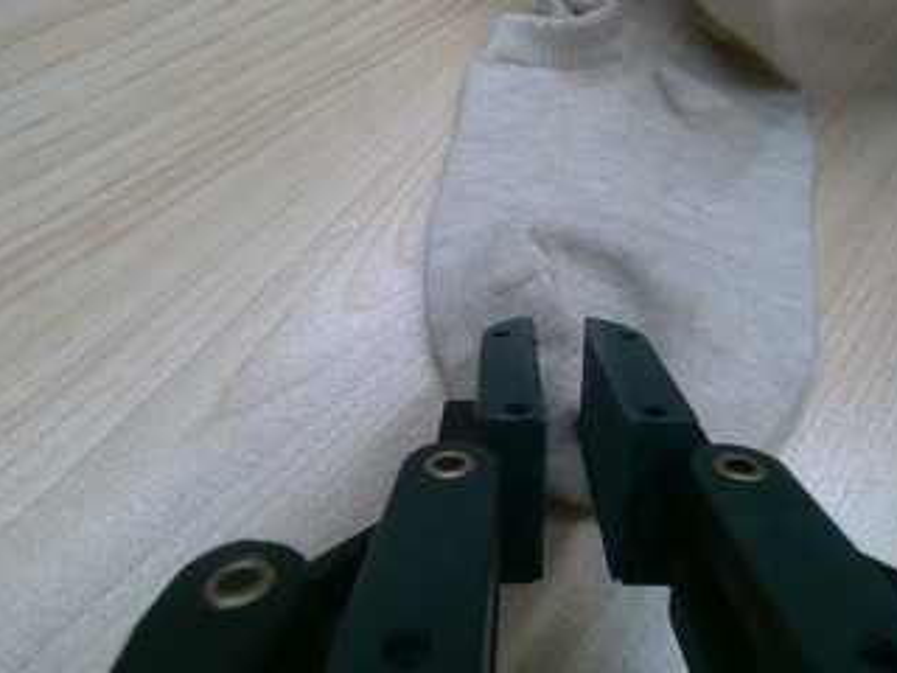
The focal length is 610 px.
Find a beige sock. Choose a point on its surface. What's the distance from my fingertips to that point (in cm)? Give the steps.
Where the fingertips would meet: pixel (551, 377), depth ≈ 11.4 cm
Beige sock: pixel (620, 214), depth ≈ 12.4 cm
Ahead = object depth - fingertip depth = 12.4 - 11.4 = 1.0 cm
Right of the fingertips ≈ 1.5 cm
Down from the fingertips ≈ -3.2 cm
Total distance = sqrt(ahead^2 + right^2 + down^2) = sqrt(1.0^2 + 1.5^2 + (-3.2)^2) = 3.7 cm
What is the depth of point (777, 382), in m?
0.104
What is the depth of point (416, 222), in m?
0.131
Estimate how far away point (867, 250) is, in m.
0.140
